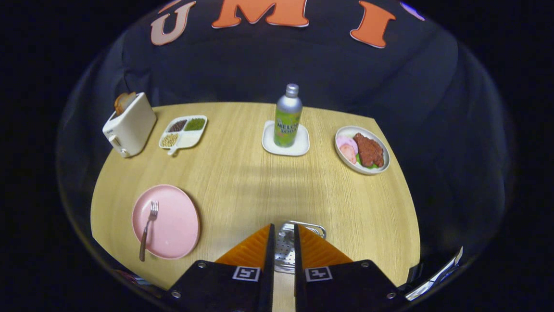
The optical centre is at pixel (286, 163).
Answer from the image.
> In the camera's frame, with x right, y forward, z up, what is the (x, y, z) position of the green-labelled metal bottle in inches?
(0.3, 12.4, 5.4)
